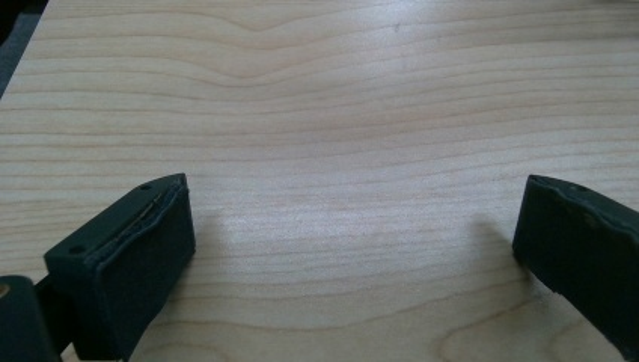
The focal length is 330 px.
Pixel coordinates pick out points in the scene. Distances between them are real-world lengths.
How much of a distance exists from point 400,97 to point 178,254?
0.089 m

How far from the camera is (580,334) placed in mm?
86

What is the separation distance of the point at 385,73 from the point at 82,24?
0.418 feet

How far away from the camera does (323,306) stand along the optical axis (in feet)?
0.296

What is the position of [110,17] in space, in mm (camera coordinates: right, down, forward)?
(-89, -69, 137)

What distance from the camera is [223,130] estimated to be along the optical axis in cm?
11.4

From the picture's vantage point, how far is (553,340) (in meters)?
0.086

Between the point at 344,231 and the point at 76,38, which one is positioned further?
the point at 76,38

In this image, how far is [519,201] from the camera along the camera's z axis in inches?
4.04

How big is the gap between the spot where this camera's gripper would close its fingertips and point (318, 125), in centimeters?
2.4

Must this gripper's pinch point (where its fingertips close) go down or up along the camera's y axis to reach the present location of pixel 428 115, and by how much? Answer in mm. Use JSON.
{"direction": "up", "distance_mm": 25}

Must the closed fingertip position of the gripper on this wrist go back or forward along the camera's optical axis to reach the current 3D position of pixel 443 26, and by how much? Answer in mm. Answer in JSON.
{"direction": "forward", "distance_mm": 21}

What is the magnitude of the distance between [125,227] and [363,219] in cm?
6.4

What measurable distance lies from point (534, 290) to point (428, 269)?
30 millimetres

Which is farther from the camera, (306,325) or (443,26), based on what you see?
(443,26)

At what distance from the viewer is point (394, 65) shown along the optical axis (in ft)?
0.410

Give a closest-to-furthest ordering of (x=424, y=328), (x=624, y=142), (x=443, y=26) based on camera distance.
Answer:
(x=424, y=328)
(x=624, y=142)
(x=443, y=26)

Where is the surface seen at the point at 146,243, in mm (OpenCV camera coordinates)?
(-34, 12, 65)

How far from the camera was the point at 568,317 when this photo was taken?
0.088m

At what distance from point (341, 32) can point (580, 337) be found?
127mm

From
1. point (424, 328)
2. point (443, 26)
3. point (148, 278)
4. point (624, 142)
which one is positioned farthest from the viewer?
point (443, 26)

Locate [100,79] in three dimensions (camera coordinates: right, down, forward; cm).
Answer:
(-8.4, -3.9, 12.4)

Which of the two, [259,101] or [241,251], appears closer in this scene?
[241,251]

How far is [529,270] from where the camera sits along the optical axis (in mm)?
93

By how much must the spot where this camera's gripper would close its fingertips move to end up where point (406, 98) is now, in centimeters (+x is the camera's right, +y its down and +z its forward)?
(2.2, -3.2, 0.7)

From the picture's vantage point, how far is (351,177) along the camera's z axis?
0.107 m

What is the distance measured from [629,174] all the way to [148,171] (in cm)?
15.8
